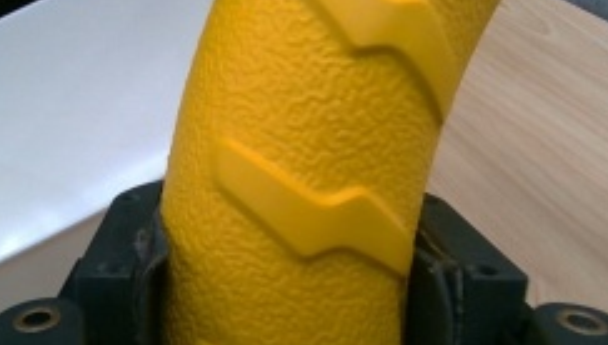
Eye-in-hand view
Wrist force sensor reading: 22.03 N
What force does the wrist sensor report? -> 22.03 N
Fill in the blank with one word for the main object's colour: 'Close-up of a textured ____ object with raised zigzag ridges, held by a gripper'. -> Yellow
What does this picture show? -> A yellow, bumpy-textured object with raised zigzag ridges sits between the black jaws of a gripper, with a white surface to the left and a light wood-grain surface to the right.
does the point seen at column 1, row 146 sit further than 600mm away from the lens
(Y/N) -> N.
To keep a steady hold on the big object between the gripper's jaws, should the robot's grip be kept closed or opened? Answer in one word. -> Closed
